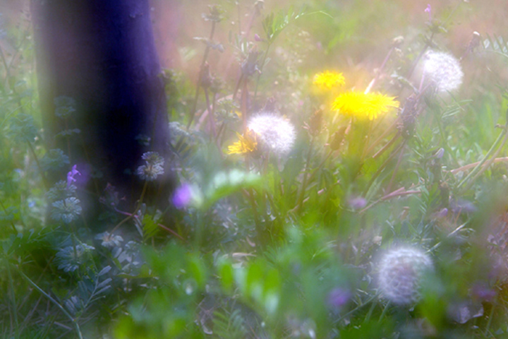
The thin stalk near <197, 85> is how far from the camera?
That's 18.1 inches.
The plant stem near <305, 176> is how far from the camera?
That's 14.8 inches.
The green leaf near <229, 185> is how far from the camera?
That's 13.1 inches.
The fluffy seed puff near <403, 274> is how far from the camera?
That's 12.5 inches.
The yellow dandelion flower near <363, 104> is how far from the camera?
That's 14.5 inches.
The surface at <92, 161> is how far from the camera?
That's 15.9 inches.
